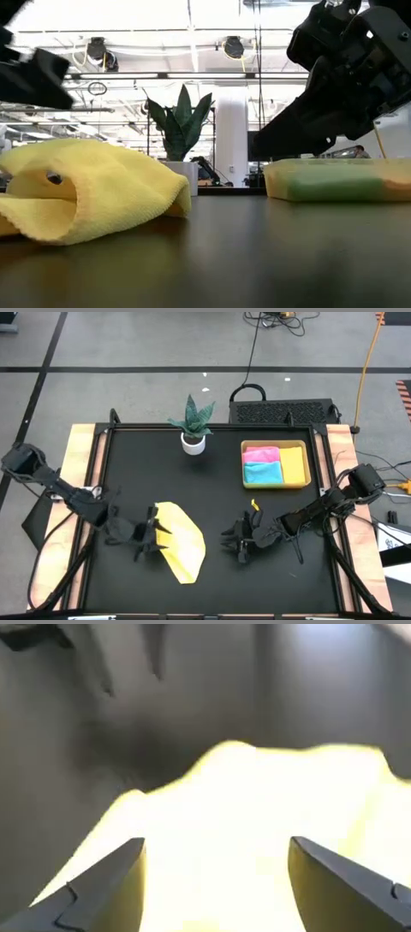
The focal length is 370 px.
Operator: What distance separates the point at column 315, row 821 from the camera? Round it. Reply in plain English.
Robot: Close to 0.20 m.
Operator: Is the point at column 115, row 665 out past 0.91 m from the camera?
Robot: Nope.
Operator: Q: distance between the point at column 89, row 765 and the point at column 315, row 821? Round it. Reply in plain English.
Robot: It's about 0.17 m.
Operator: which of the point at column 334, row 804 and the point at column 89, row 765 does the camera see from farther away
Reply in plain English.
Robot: That would be the point at column 89, row 765.
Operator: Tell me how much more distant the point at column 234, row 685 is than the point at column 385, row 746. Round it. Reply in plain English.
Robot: 0.07 m, approximately.
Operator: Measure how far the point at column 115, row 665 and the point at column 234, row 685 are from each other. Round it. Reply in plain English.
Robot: Close to 0.13 m.
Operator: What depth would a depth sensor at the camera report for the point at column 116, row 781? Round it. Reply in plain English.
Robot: Somewhere near 0.27 m.
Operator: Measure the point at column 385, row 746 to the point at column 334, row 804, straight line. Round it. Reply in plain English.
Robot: Estimated: 0.09 m.
